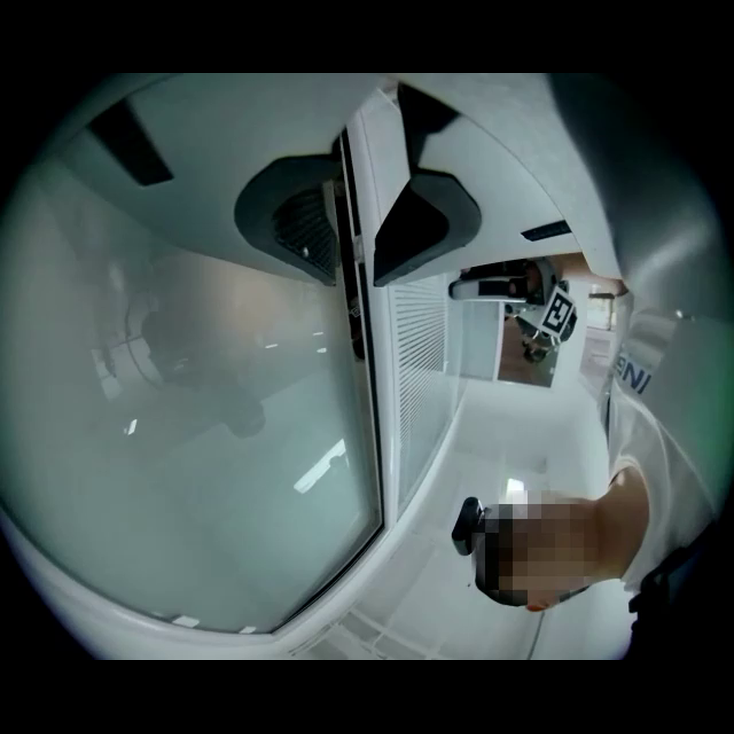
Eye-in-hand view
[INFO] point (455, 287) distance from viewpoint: 20.8 centimeters
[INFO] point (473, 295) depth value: 20.6 centimeters
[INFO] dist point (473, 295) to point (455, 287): 2.7 centimeters
